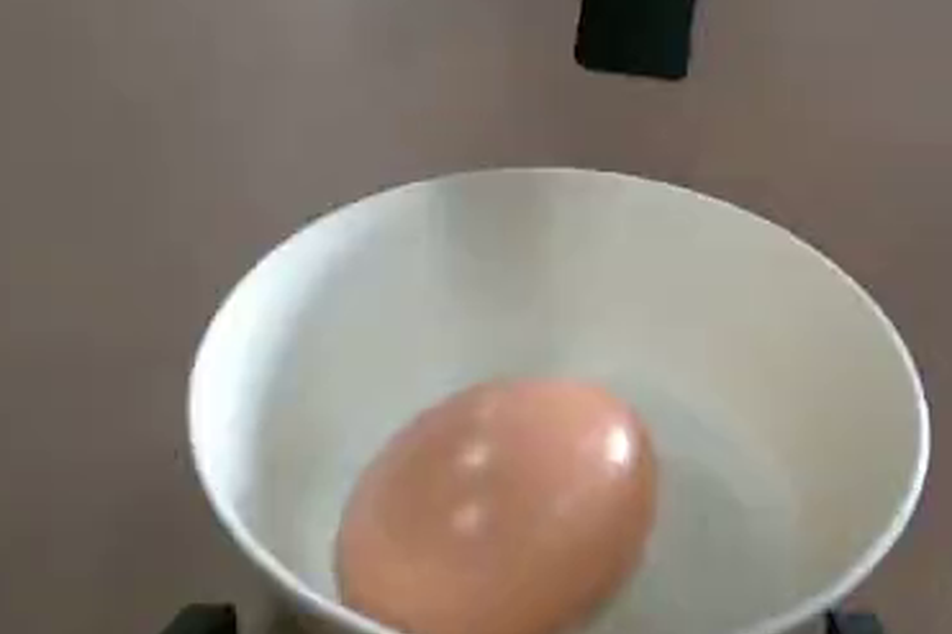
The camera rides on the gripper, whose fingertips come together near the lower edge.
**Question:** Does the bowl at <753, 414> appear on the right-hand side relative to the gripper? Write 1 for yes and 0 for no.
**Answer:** 1

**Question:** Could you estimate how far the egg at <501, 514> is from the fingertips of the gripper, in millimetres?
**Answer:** The fingertips are 18 millimetres from the egg at <501, 514>.

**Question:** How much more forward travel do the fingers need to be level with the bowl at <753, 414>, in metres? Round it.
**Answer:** 0.05 metres or so.

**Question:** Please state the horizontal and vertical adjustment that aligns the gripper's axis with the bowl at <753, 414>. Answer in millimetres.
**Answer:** In the tool frame, pointing the fingers straight at the bowl at <753, 414> calls for a shift of 41 millimetres right and 21 millimetres up.

